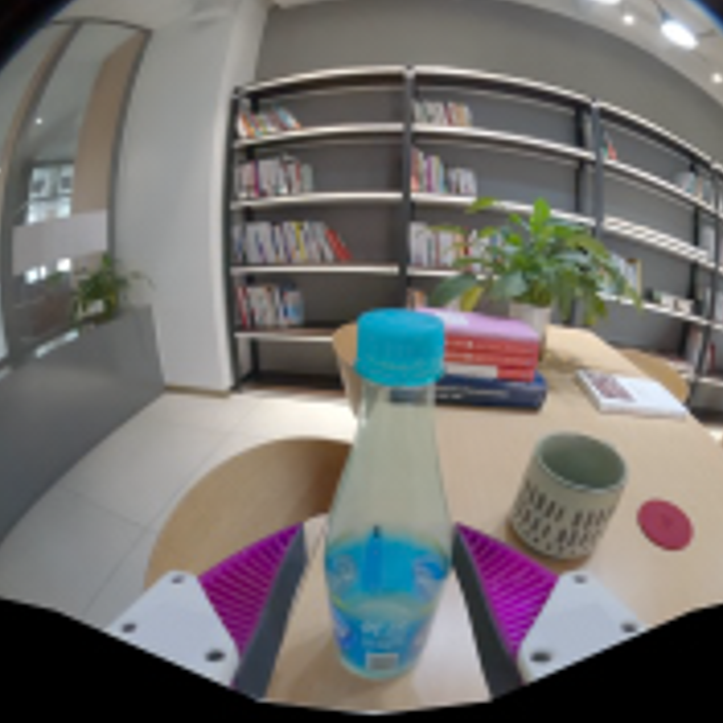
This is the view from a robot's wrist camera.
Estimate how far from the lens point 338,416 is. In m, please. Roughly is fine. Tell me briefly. The distance from the camera to point 338,416 is 2.0 m.
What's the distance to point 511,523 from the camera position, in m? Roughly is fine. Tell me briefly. Point 511,523 has a depth from the camera of 0.3 m.
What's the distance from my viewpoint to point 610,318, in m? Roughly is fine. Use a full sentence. Relative to the camera, point 610,318 sits at a depth of 2.0 m.
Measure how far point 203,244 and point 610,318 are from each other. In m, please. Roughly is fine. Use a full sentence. Point 610,318 lies at a distance from point 203,244 of about 2.6 m.
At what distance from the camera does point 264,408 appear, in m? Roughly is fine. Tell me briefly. Measured from the camera, point 264,408 is 2.1 m away.
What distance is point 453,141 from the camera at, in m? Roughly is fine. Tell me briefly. The picture puts point 453,141 at a depth of 1.8 m.
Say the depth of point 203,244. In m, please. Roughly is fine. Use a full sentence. The distance from the camera to point 203,244 comes out to 1.9 m.
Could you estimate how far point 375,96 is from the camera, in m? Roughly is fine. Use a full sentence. Relative to the camera, point 375,96 sits at a depth of 1.8 m.
